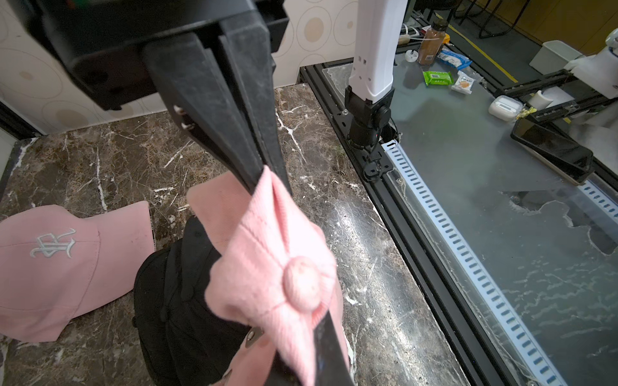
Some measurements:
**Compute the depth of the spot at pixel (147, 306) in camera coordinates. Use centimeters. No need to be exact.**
28 centimeters.

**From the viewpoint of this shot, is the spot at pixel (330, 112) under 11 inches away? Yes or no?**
No.

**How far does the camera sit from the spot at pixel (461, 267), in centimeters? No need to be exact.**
39 centimeters.

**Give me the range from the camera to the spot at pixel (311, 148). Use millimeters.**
520 millimeters.

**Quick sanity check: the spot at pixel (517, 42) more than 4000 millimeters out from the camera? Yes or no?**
No.

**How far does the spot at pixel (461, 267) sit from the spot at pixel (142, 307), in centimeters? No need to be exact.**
51 centimeters.

